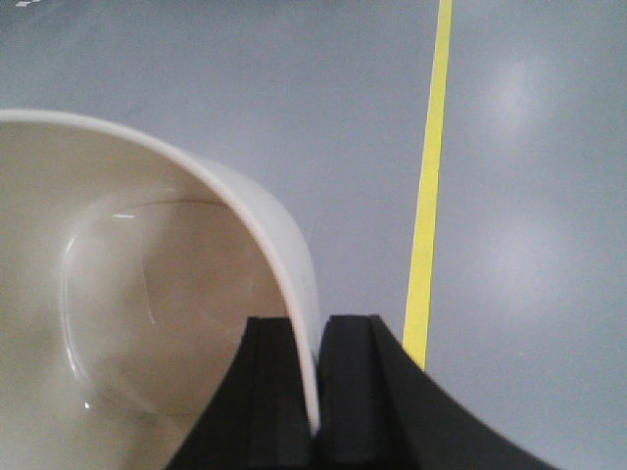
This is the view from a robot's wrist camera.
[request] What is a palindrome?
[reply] A palindrome is a word or phrase that reads the same forwards and backwards, such as "level".
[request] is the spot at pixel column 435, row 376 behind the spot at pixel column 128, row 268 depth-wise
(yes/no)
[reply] Yes
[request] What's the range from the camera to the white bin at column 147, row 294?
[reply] 7.3 inches
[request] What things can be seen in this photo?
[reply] A pale round container, dark gripper fingers, a yellow line and a floor
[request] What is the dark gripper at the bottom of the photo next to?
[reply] The rim of the pale round container
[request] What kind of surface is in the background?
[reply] It is a smooth, slightly shiny grey floor with a yellow stripe along it.
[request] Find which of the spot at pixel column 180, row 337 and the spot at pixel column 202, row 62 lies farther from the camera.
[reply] The spot at pixel column 202, row 62
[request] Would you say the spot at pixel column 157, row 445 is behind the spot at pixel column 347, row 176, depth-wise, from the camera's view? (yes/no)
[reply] No
